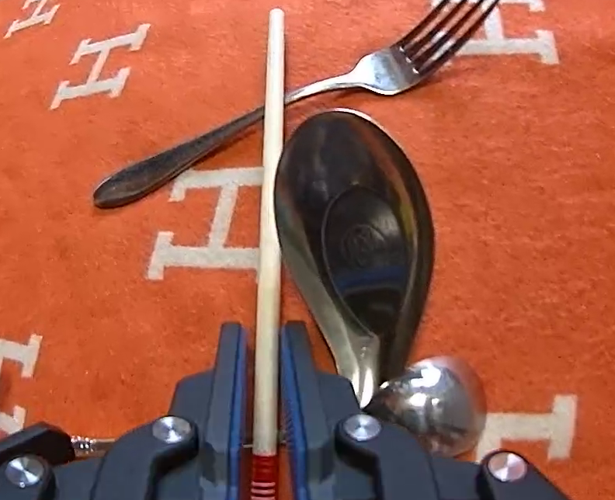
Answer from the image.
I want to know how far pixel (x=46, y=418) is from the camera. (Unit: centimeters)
14.1 cm
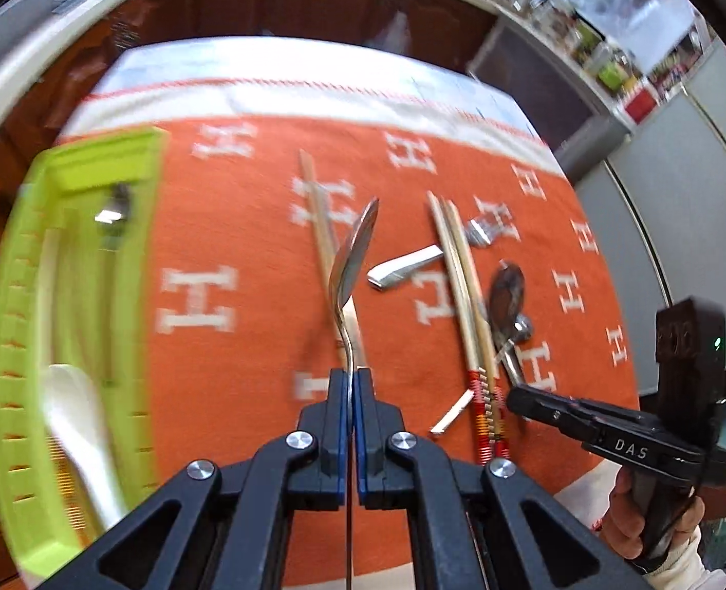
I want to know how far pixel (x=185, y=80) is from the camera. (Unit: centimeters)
25.2 cm
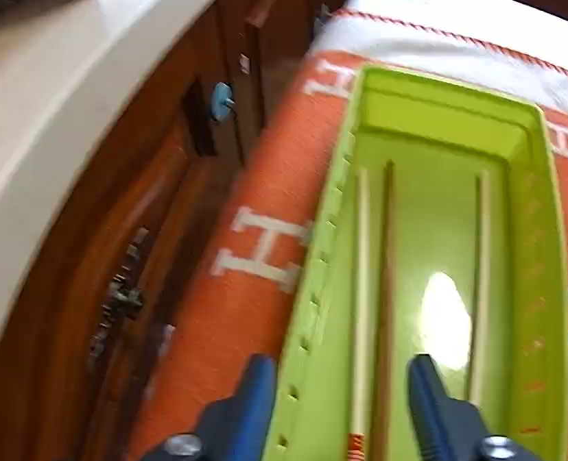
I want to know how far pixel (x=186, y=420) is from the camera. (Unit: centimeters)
17.7 cm
